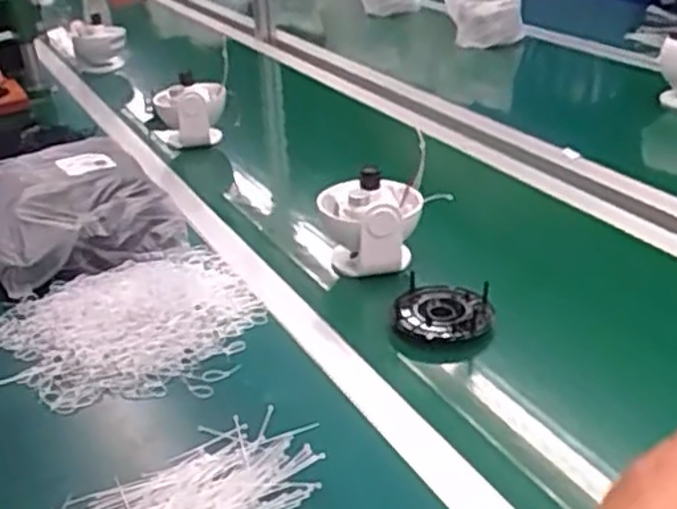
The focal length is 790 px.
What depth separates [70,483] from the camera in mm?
618

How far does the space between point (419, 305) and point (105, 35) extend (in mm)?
1124

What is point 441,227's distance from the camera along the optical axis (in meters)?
0.909

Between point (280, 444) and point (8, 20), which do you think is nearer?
point (280, 444)

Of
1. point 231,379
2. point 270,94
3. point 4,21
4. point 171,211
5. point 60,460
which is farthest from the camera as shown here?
point 270,94

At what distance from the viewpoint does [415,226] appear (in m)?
0.913

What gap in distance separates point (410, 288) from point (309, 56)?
958 mm

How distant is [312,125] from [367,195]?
0.701 metres

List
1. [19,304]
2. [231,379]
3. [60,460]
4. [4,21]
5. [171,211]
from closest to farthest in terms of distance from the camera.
[60,460] < [231,379] < [19,304] < [171,211] < [4,21]

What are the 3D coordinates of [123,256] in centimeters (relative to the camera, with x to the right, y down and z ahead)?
(-25.7, 0.3, 92.6)

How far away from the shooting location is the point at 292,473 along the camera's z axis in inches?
24.48

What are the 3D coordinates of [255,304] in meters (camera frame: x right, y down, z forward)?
(-0.092, 0.055, 0.851)

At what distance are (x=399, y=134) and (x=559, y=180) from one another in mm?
457

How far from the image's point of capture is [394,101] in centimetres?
146.7

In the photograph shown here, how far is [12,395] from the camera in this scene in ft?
2.381

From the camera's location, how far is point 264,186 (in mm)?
1653

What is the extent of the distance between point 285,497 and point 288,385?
139mm

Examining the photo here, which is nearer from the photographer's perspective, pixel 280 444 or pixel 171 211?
pixel 280 444

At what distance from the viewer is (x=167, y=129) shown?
134.1 cm

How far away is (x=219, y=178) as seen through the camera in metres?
1.263

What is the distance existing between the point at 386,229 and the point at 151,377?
29.0 cm

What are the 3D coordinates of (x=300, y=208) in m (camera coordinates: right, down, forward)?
(-0.088, -0.095, 1.721)

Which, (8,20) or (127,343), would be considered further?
(8,20)
